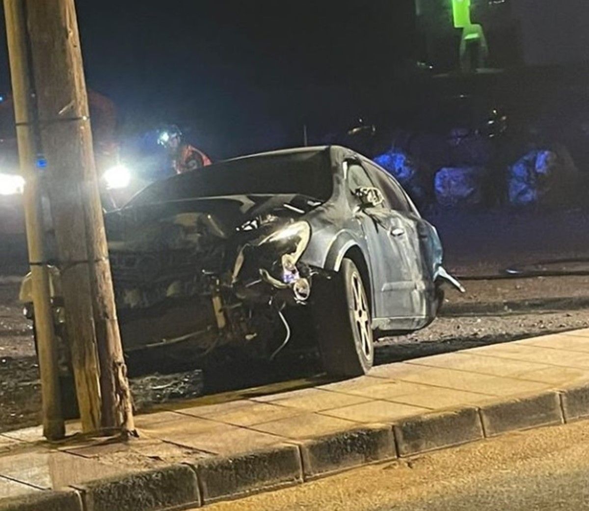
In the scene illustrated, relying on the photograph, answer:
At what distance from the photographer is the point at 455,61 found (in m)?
38.4

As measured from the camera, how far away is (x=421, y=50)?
3969cm

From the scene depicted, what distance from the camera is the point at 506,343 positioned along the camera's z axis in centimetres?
927

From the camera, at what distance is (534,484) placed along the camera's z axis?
5.67m

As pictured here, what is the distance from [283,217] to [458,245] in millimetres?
13162

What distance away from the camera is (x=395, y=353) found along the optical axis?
9648mm

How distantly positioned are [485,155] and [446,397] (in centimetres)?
2240

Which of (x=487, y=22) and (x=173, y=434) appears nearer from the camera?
(x=173, y=434)

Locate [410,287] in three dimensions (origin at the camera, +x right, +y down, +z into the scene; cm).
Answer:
(86, 24, 905)

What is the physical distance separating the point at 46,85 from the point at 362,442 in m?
2.43

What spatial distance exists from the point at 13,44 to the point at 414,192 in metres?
22.9

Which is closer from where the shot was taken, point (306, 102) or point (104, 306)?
point (104, 306)

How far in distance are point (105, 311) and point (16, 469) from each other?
3.10ft

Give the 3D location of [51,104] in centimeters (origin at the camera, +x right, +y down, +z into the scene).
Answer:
(-124, -77, 622)

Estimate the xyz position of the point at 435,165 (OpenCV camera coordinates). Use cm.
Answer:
(340, -216, 2945)

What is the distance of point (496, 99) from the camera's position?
32.9 meters

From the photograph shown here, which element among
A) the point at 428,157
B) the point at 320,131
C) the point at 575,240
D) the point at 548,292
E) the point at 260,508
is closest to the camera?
the point at 260,508

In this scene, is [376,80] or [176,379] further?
[376,80]

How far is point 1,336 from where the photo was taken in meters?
11.0

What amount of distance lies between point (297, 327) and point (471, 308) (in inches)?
180

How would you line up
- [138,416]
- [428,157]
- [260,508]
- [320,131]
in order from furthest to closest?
[320,131] → [428,157] → [138,416] → [260,508]

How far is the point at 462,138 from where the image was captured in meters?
29.7

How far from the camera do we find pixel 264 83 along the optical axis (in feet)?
139
